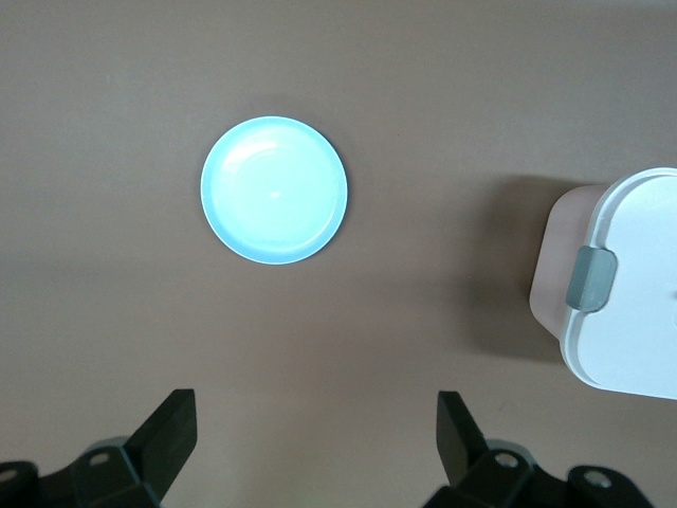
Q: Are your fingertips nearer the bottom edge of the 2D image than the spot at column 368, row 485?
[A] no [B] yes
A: A
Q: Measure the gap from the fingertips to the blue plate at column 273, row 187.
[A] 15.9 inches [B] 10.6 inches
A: A
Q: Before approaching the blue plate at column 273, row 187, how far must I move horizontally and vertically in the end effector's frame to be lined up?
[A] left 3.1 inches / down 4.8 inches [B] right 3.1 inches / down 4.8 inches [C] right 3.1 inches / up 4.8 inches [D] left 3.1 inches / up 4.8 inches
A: D
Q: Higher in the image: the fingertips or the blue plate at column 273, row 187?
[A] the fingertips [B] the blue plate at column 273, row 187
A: B
